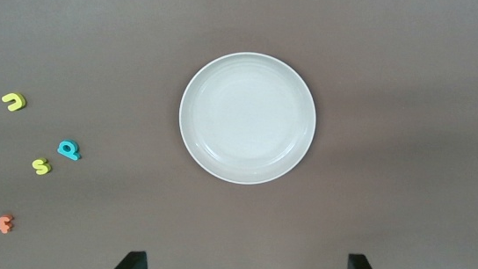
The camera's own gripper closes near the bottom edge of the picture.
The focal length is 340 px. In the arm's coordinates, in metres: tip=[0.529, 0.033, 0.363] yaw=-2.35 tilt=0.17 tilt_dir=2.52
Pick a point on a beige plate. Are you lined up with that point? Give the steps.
Beige plate: at (247, 118)
Spot straight below the gripper: (256, 110)
Error right in the picture ~ -0.014 m
Error up in the picture ~ -0.011 m
Picture right, in the arm's axes = (cos(yaw), sin(yaw)) = (cos(-2.35), sin(-2.35)) = (-0.703, -0.711)
Picture up, in the arm's axes = (-sin(yaw), cos(yaw)) = (0.711, -0.703)
Move = error right * picture right + error up * picture up = -0.014 * (-0.703, -0.711) + (-0.011) * (0.711, -0.703) = (0.002, 0.018) m
Target = tip + move = (0.529, 0.033) + (0.002, 0.018) = (0.531, 0.051) m
Length of the move = sqrt(0.002**2 + 0.018**2) = 0.018 m
Lined up (within 0.02 m)? 0.018 < 0.02, so yes
